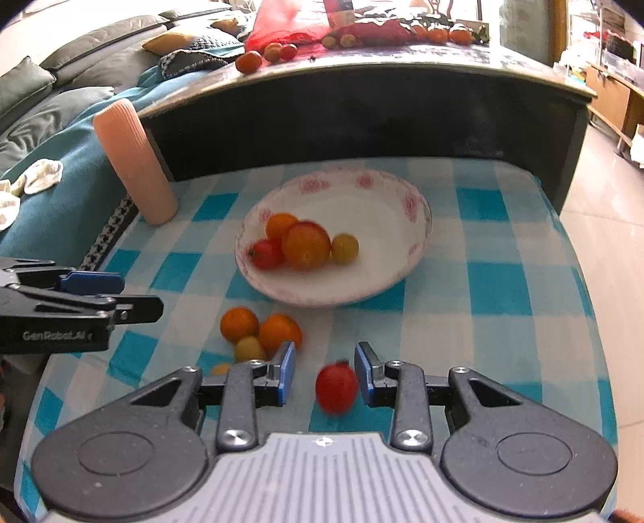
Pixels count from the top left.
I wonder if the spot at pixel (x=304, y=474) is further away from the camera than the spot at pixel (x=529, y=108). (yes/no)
no
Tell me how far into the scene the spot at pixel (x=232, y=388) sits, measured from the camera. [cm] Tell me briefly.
The depth is 7.9cm.
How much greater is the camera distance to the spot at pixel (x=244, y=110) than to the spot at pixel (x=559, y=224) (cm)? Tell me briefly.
7.8cm, approximately.
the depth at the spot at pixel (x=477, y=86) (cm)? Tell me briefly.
Its depth is about 24.7cm.
